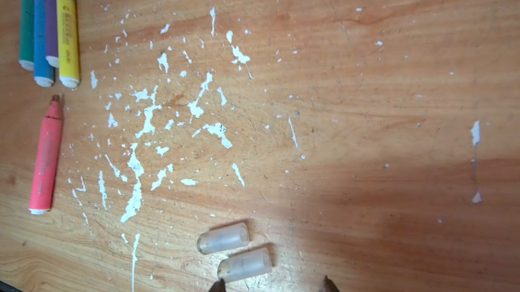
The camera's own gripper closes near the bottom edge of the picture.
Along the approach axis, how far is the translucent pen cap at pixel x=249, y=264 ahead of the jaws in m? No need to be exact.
0.04 metres

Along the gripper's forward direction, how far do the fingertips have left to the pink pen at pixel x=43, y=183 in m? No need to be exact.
0.14 metres

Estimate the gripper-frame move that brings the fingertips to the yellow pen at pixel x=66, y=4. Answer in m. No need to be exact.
0.23 metres left / 0.13 metres up / 0.23 metres forward

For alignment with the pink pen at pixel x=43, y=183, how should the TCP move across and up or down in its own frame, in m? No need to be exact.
0.25 metres left / 0.03 metres down

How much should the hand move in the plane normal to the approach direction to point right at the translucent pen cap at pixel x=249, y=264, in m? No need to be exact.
0.01 metres left / 0.03 metres down

